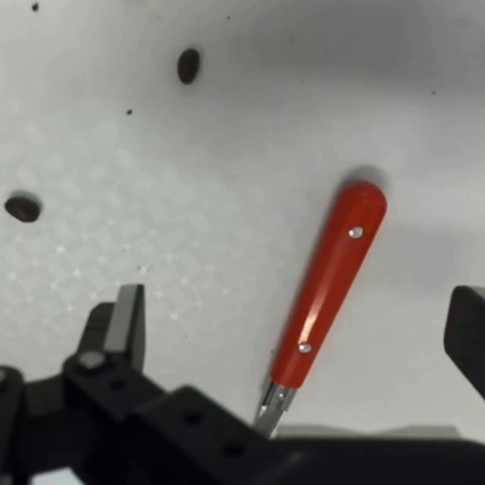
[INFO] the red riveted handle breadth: 0.6 inches
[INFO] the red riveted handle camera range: 7.6 inches
